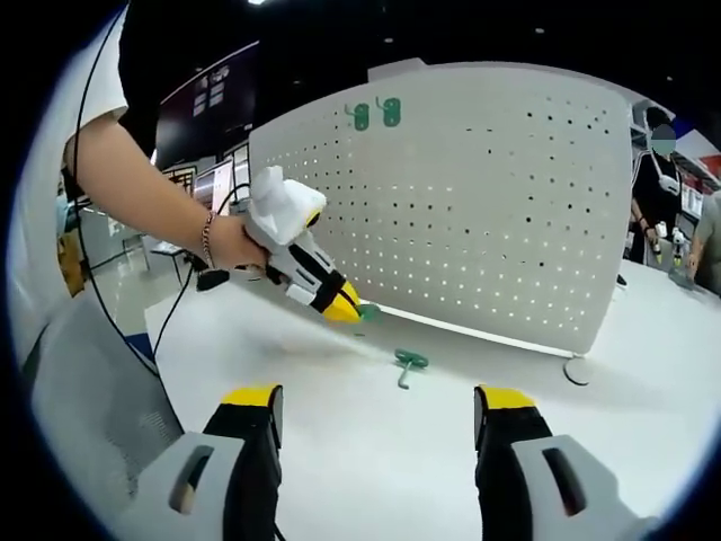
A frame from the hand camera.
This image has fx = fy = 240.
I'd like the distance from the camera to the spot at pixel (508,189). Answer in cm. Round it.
24 cm
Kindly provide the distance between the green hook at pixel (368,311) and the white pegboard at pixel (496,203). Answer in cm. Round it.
20 cm
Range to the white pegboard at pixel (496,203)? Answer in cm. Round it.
25 cm
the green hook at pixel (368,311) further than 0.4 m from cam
no
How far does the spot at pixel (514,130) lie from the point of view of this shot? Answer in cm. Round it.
20 cm
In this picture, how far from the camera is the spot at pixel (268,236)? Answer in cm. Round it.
22 cm
